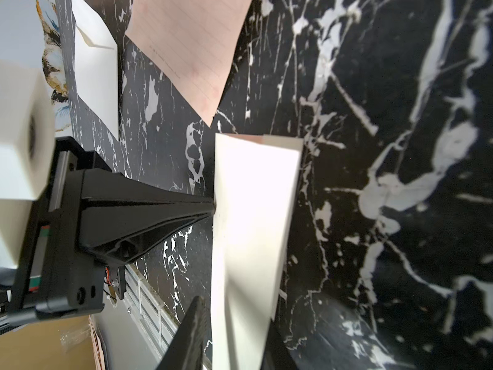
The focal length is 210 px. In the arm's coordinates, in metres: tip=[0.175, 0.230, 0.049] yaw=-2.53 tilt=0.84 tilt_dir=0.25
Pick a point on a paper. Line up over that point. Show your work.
Paper: at (184, 32)
Going straight down, the gripper lands at: (278, 269)
Offset right in the image ≈ -0.085 m
Offset up in the image ≈ 0.143 m
Image right, in the arm's axes = (cos(yaw), sin(yaw)) = (cos(-2.53), sin(-2.53)) = (-0.819, -0.574)
Image up, in the arm's axes = (-sin(yaw), cos(yaw)) = (0.574, -0.819)
Move = offset right × image right + offset up × image up = -0.085 × (-0.819, -0.574) + 0.143 × (0.574, -0.819) = (0.152, -0.068) m
Target = tip + move = (0.175, 0.230) + (0.152, -0.068) = (0.327, 0.162) m
Distance to move = √(0.152² + (-0.068)²) = 0.167 m
Lined up before the move (within 0.02 m)? 0.167 ≥ 0.02, so no
